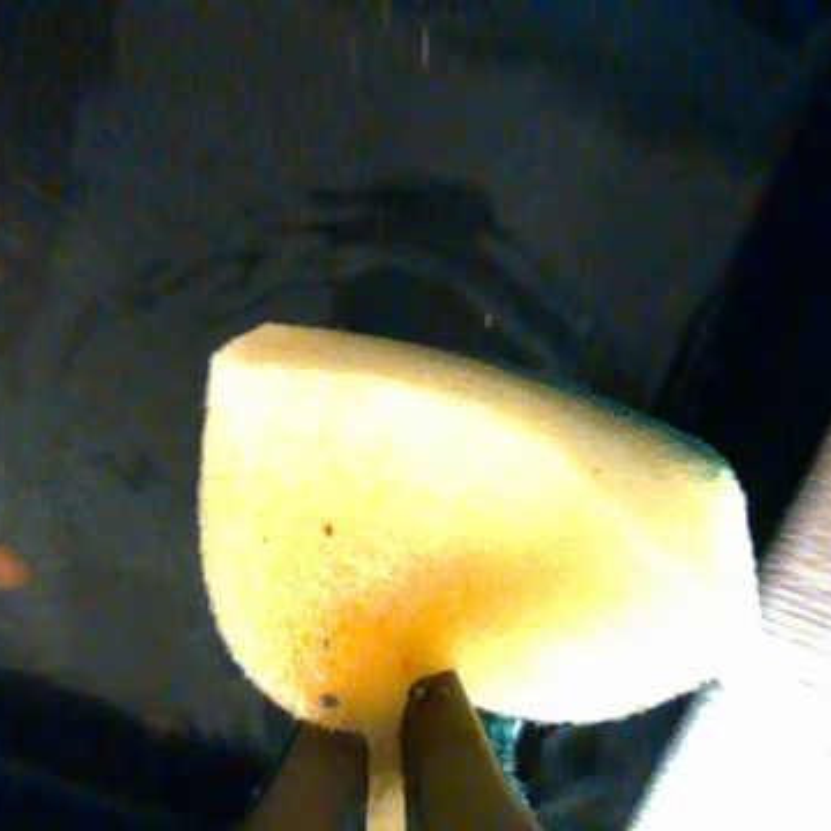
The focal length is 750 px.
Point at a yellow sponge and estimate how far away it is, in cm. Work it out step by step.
Position in the image: (460, 543)
Endpoints: (200, 518), (754, 571)
Span in the image = sqrt((754 - 200)**2 + (571 - 518)**2) = 557 px
Actual span ~ 5.8 cm
Distance from the camera = focal length * actual span / span in the image = 750 * 5.8 / 557 = 7.8 cm
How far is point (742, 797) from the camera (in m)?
0.163
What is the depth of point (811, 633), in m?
0.155
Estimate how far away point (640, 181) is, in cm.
13.6
